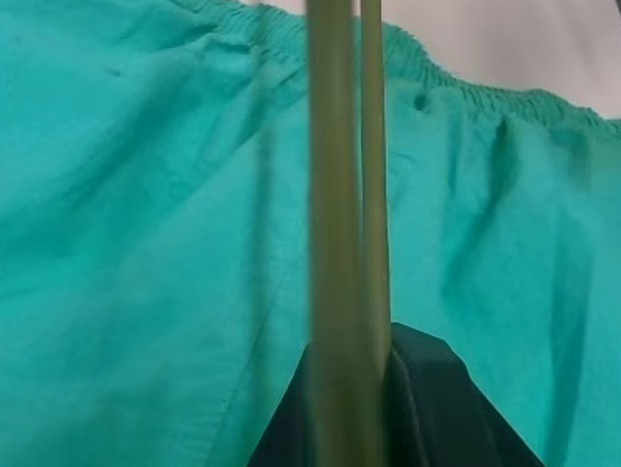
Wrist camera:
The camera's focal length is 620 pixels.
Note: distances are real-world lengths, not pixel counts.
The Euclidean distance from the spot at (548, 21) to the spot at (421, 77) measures 0.122 m.
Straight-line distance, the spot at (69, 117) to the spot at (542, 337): 0.146 m.
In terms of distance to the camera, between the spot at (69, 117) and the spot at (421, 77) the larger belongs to the spot at (421, 77).
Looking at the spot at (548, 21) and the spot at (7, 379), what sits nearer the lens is the spot at (7, 379).
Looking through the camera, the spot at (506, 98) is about 0.241 m away.
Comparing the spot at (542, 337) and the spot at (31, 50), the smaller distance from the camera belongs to the spot at (542, 337).
